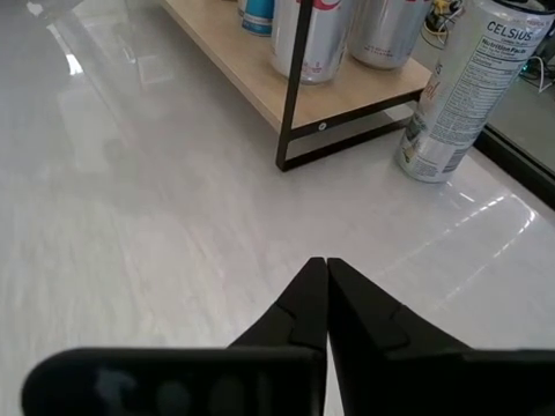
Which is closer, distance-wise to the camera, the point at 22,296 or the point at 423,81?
the point at 22,296

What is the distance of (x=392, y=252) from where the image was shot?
296mm

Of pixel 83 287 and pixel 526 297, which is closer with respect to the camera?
pixel 83 287

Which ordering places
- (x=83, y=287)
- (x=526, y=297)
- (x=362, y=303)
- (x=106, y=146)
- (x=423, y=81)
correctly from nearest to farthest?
(x=362, y=303) < (x=83, y=287) < (x=526, y=297) < (x=106, y=146) < (x=423, y=81)

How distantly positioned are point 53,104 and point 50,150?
0.068 metres

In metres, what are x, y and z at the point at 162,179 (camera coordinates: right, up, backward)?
(-0.096, 0.024, -0.319)

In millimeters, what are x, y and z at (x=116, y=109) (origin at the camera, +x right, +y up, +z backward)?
(-157, 97, -371)

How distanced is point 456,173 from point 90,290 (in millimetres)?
337

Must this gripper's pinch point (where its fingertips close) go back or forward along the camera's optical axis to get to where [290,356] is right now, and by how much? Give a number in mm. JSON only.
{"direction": "back", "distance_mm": 73}

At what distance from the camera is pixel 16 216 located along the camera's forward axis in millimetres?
278

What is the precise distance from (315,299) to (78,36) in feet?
1.636

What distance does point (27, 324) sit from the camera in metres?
0.230

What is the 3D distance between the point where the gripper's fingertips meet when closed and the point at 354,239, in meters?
0.198

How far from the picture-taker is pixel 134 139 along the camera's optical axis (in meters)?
0.347

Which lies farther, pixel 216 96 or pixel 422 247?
pixel 216 96

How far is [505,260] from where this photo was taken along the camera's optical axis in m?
0.304

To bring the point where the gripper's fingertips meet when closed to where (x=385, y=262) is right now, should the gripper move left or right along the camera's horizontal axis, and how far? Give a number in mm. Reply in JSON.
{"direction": "right", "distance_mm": 70}

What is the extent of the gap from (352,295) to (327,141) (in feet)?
1.001

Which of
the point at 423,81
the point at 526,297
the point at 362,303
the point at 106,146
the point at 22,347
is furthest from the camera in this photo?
the point at 423,81

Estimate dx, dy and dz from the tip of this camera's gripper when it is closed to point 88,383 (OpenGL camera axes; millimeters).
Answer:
(-32, 3, 73)

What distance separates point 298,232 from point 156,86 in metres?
0.234

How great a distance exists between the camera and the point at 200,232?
288 mm

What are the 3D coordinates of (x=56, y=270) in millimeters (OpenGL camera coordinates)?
(-148, -42, -254)

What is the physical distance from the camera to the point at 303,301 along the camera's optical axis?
0.076 metres

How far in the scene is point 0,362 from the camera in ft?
0.703

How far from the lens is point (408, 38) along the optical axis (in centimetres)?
36.3

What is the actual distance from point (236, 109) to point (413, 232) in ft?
0.711
